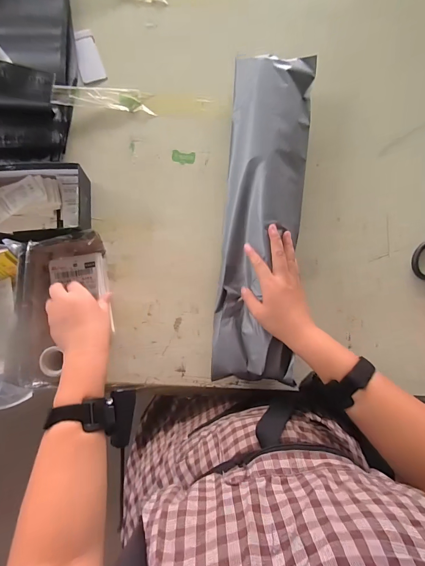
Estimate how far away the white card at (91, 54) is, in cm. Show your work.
Opposite edges: (81, 30), (95, 83)
Actual size ≈ 10.1 cm
Size in pixels = √((95 - 81)² + (83 - 30)²) = 55 px
Focal length ≈ 310 px
Distance from the camera = focal length × actual size / size in pixels = 310 × 10.1 / 55 = 56.9 cm
